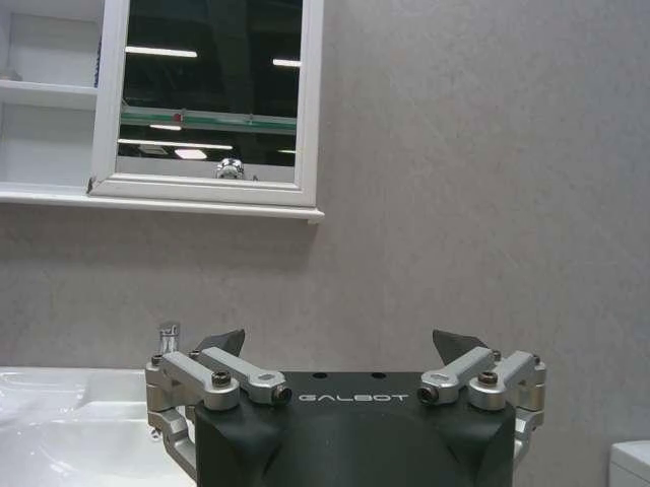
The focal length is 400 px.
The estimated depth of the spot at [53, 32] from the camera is 90.2 cm.
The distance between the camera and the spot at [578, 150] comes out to 100.4 cm.
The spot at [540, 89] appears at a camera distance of 100.5 cm.
